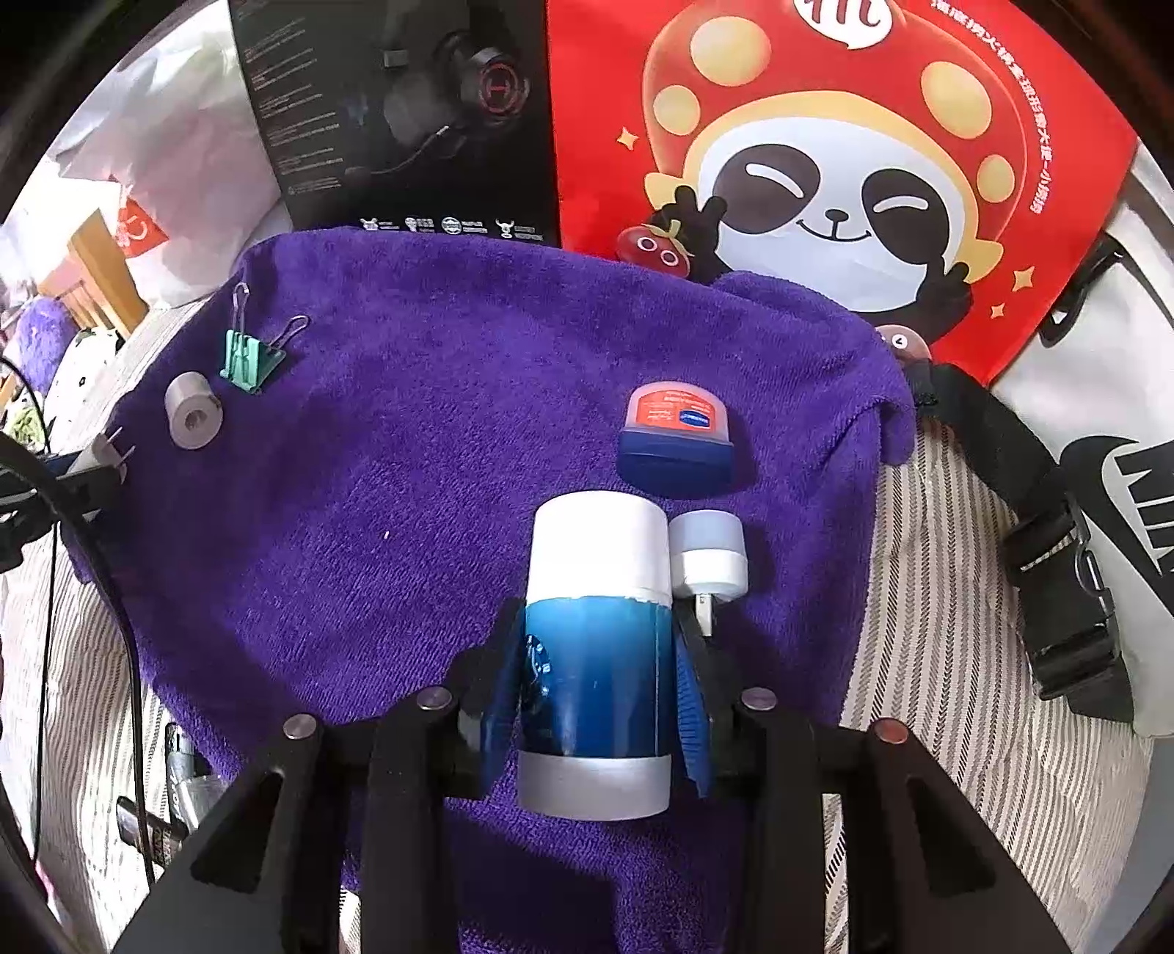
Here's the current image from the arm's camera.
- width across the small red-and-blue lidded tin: 35 millimeters
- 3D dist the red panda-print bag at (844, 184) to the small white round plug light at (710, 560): 141 millimeters
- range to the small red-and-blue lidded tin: 132 millimeters
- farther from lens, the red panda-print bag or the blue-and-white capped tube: the red panda-print bag
